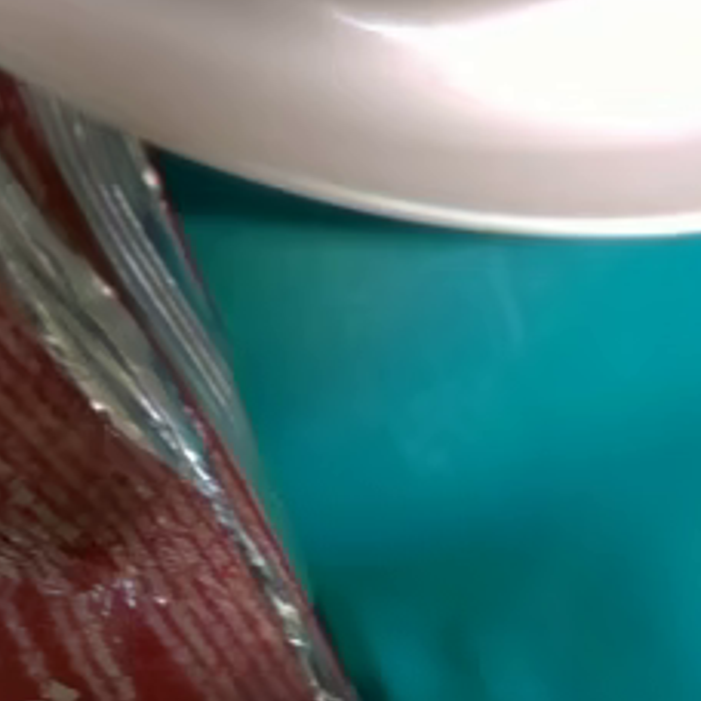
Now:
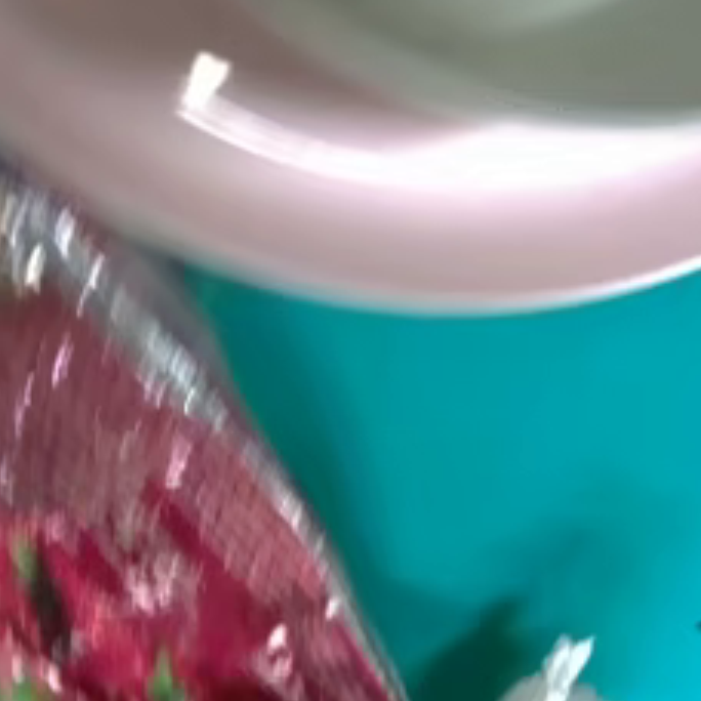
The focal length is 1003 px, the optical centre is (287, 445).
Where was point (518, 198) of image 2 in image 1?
[654, 111]
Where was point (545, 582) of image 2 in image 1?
[687, 674]
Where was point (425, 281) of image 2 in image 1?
[521, 228]
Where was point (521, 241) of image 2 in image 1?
[662, 172]
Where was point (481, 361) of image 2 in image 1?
[595, 362]
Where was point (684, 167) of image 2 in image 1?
out of view
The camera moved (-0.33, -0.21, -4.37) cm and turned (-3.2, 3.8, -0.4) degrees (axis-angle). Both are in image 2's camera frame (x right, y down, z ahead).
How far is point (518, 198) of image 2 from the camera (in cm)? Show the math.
In image 1: (654, 111)
Lens distortion: small
With the camera's turn undone = (654, 111) rotated by (3.2, -3.8, 0.4) degrees = (589, 58)
Disparity in y = 58 - 198 = -140 px
Pixels from centre = 58 - 445 = -387 px
Depth = (focal length * move down - pixels from centre * move ahead) / disparity = (1003 * (-0.21) - (-387) * (-4.37)) / (-140) = (-210.63 - 1691.19) / (-140) = -1901.82 / (-140) = 13.6 cm
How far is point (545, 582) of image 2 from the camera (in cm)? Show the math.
In image 1: (687, 674)
Lens distortion: small
With the camera's turn undone = (687, 674) rotated by (3.2, -3.8, 0.4) degrees = (607, 614)
Disparity in x = 607 - 545 = 62 px
Pixels from centre = 607 - 287 = 320 px
Depth = (focal length * move right - pixels from centre * move ahead) / disparity = (1003 * (-0.33) - 320 * (-4.37)) / 62 = (-330.99 - (-1398.4)) / 62 = 1067.41 / 62 = 17.2 cm
